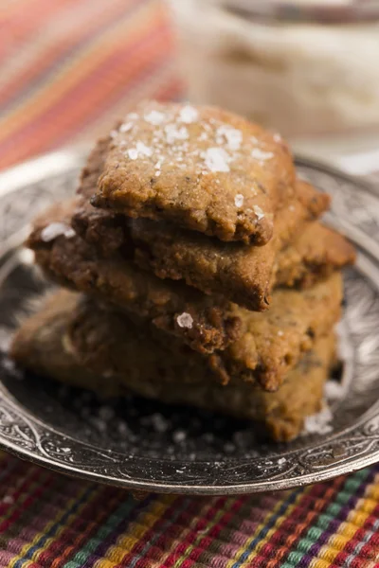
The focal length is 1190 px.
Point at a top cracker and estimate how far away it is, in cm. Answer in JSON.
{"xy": [194, 171], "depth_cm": 24.8}
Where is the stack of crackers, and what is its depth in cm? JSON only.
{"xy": [191, 270], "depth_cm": 24.7}
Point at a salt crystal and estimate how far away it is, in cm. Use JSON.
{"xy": [56, 231], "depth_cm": 26.9}
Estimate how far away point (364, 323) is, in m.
0.302
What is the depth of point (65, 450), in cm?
24.8
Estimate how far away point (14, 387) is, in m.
0.279
